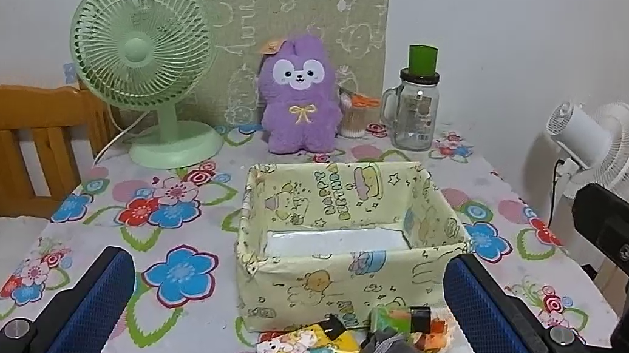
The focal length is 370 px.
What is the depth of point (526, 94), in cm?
76.8
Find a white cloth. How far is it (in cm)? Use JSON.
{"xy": [4, 241], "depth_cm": 51.0}
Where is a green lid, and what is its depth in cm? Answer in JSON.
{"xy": [422, 57], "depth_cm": 59.6}
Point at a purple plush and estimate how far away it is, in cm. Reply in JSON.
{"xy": [298, 82], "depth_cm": 63.6}
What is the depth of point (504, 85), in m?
0.757
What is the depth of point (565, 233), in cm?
99.5
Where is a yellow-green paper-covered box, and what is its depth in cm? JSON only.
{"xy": [335, 238], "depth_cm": 41.8}
